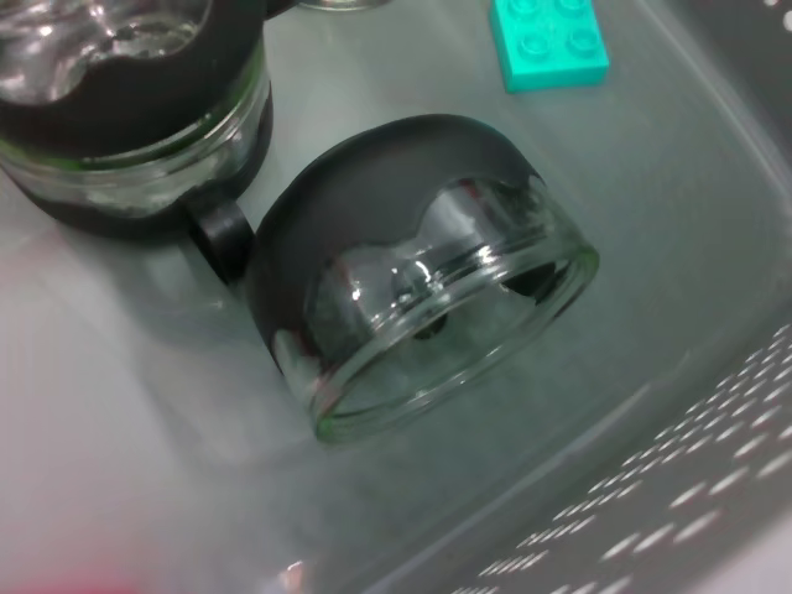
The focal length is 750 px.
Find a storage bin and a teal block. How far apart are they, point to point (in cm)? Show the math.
Storage bin: pixel (705, 199), depth ~ 22.7 cm
Teal block: pixel (550, 42), depth ~ 23.1 cm
Gap in the image plane ~ 6.7 cm
Depth gap = 23.1 - 22.7 = 0.4 cm
Distance = sqrt(gap in the image plane**2 + depth gap**2) = sqrt(6.7**2 + 0.4**2) = 6.7 cm
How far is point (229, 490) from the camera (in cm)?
19.3
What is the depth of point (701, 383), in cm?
20.6
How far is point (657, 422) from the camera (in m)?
0.200
